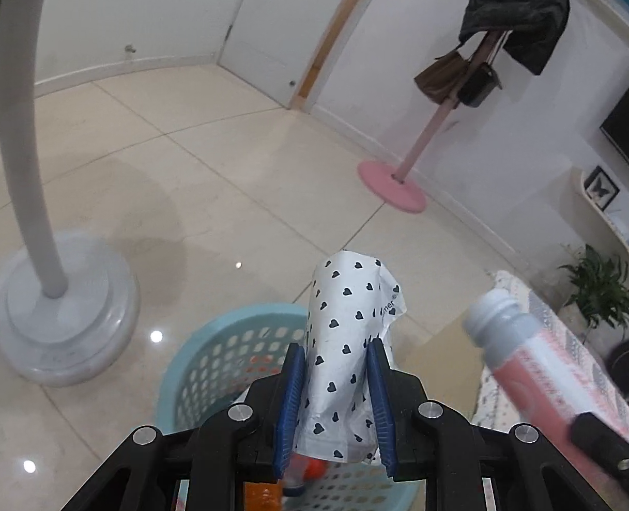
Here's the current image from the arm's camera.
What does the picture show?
A black gripper with blue pads holds a white package with black hearts over a pale blue basket in a tiled room.
How far do you reckon the spot at pixel (302, 65) is from the pale blue perforated plastic basket seen at (213, 360)? [centimeters]
168.0 centimetres.
The spot at pixel (302, 65) vs the spot at pixel (554, 203): how much deeper into the scene is the first? [centimeters]
25.1 centimetres.
Is the pale blue perforated plastic basket seen at (213, 360) or the spot at pixel (535, 91) the nearer one?
The pale blue perforated plastic basket seen at (213, 360).
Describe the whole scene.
A two-jawed gripper holds a white wrapper printed with black hearts above a pale blue perforated basket with a few items inside. A pink and white bottle is at the right, near a patterned cloth and a green plant. Behind are a shiny tiled floor, a pale door, and a pink stand with dark items hanging from it.
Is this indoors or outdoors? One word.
Indoors
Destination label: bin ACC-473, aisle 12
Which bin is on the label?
The label says bin ACC-473.
